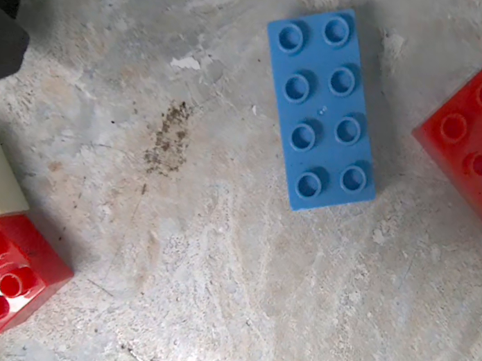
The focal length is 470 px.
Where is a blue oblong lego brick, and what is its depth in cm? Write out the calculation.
Location: (313, 44)
Endpoints: (279, 115), (366, 104)
Apparent size = sqrt((366 - 279)^2 + (115 - 104)^2) = 88 px
Real size ≈ 3.1 cm
Distance from the camera = focal length * real size / apparent size = 470 * 3.1 / 88 = 16.6 cm
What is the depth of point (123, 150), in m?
0.19
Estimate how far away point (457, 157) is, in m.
0.17
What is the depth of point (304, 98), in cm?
16.3
